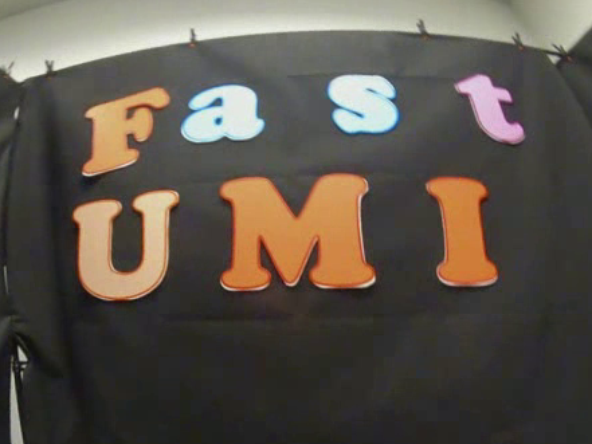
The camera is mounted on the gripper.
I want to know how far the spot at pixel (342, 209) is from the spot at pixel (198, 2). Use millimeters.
About 1355 millimeters apart.
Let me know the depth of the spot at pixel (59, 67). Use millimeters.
Roughly 1684 millimeters from the viewpoint.
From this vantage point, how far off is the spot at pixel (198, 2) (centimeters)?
174.0 centimeters from the camera.
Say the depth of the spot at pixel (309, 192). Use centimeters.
Roughly 124.2 centimeters.
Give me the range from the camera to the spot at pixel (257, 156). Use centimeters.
About 130.9 centimeters.
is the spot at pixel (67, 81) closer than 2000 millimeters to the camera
yes
